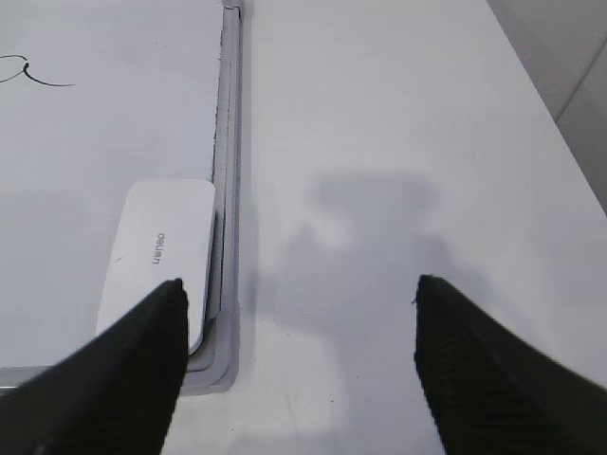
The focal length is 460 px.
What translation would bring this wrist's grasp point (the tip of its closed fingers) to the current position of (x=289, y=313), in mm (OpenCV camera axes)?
(-9, 43, 187)

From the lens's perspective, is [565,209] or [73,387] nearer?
[73,387]

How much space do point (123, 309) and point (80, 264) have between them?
0.256ft

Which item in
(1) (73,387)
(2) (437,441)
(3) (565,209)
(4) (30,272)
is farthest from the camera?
(3) (565,209)

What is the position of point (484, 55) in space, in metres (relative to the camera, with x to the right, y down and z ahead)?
(0.183, -0.159, 0.480)

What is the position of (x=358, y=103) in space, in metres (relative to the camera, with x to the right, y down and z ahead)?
(0.049, -0.099, 0.432)

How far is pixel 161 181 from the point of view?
12.83 inches

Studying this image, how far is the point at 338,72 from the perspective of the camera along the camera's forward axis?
0.459 metres

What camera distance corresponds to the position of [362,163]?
1.275 feet

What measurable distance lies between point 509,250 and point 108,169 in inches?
12.35

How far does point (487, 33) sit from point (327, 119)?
22.2 cm

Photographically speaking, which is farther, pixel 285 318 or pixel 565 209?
pixel 565 209

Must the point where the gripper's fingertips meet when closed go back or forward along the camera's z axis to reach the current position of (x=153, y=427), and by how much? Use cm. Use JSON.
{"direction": "back", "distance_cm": 2.4}

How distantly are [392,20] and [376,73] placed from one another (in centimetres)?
9.4

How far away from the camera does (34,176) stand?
36.6 cm

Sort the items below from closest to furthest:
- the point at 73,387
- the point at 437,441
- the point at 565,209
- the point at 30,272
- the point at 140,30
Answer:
the point at 73,387, the point at 437,441, the point at 30,272, the point at 565,209, the point at 140,30

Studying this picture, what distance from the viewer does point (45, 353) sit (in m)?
0.286

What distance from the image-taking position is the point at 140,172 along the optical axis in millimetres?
371

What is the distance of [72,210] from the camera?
1.142ft

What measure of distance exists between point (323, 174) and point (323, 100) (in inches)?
3.57

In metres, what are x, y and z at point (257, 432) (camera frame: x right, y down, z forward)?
(-0.027, 0.127, 0.267)

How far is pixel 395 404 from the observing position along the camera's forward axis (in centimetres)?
27.8

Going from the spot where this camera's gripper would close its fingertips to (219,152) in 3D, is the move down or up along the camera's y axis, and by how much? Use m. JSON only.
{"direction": "up", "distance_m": 0.073}

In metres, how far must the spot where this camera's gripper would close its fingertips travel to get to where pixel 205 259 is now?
0.172

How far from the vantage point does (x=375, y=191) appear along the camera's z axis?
0.371 meters

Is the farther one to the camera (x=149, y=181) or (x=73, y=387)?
(x=149, y=181)

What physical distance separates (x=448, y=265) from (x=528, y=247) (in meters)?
0.064
